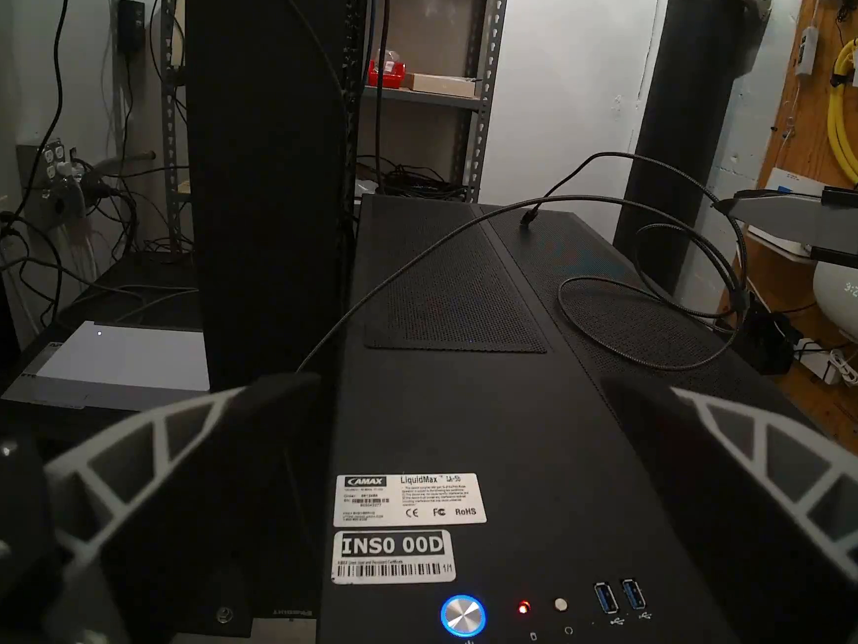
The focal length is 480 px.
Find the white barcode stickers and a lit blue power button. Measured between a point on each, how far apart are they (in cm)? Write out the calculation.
White barcode stickers: at (408, 498), depth: about 22.2 cm
Lit blue power button: at (462, 616), depth: about 17.2 cm
Offset in the image plane: about 3.5 cm
Depth offset = 22.2 - 17.2 = 5.0 cm
Straight-line distance = sqrt(offset in the image plane^2 + depth offset^2) = sqrt(3.5^2 + 5.0^2) = 6.1 cm
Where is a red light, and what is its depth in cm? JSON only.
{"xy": [523, 607], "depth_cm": 17.8}
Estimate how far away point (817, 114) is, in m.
1.185
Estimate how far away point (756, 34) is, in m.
1.438
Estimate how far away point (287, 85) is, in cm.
40.9
